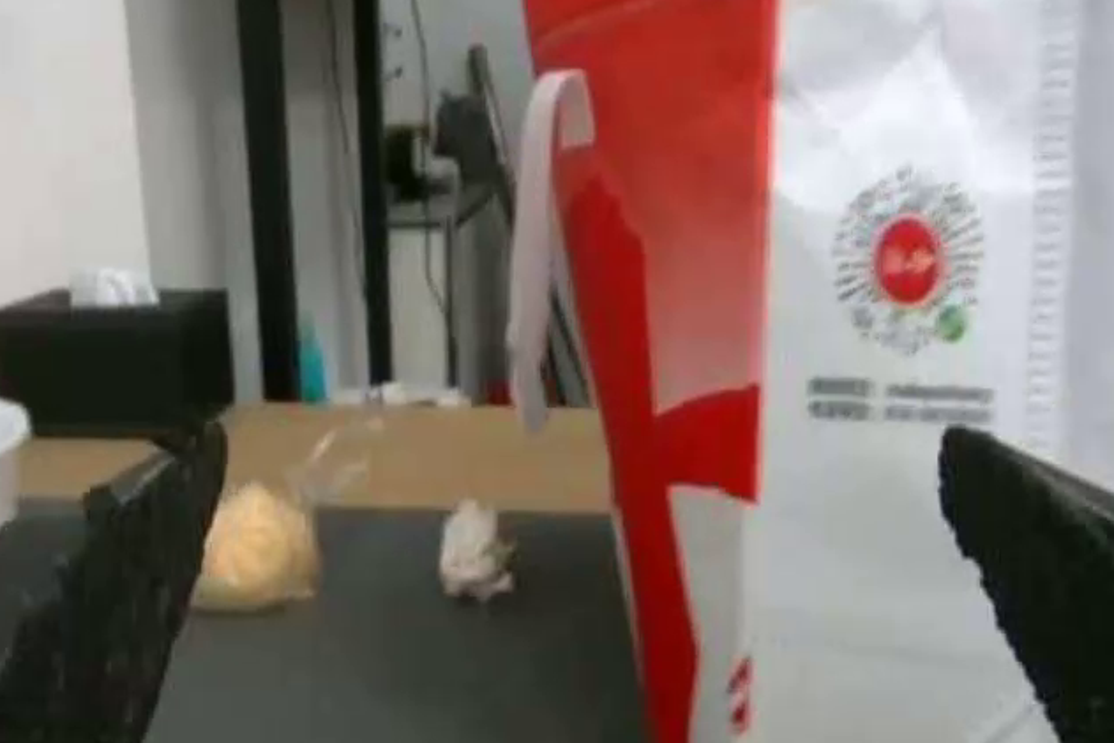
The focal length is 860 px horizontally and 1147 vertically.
Q: gripper aperture needed for the crumpled white tissue?
[A] 78 millimeters [B] 45 millimeters
A: [B] 45 millimeters
Q: How far are the beige bun and the red-and-white takeout bag from each other?
[A] 408 millimeters [B] 191 millimeters
A: [A] 408 millimeters
Q: Is the red-and-white takeout bag or the beige bun the nearer one?
[A] the beige bun [B] the red-and-white takeout bag
A: [B] the red-and-white takeout bag
